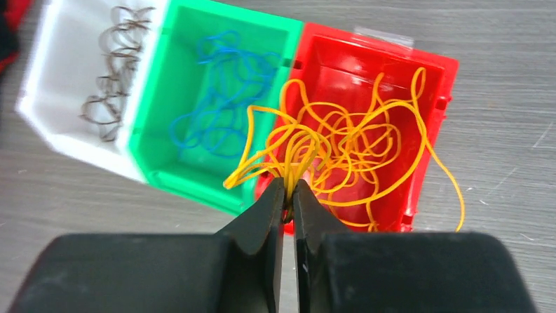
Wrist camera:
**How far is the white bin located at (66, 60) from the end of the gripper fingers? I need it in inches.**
11.5 in

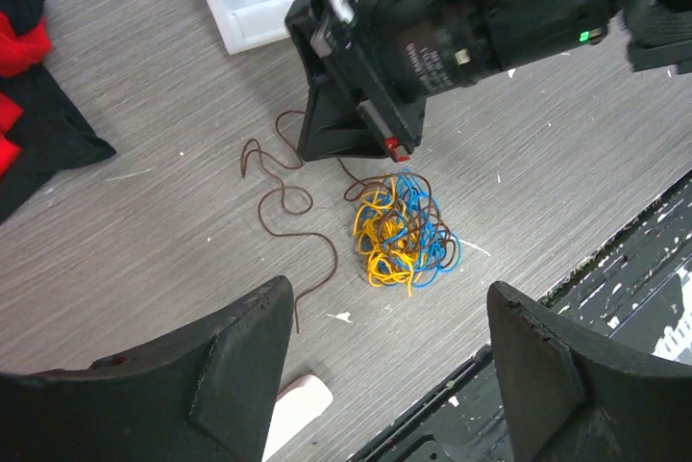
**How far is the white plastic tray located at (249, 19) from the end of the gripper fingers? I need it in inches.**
10.5 in

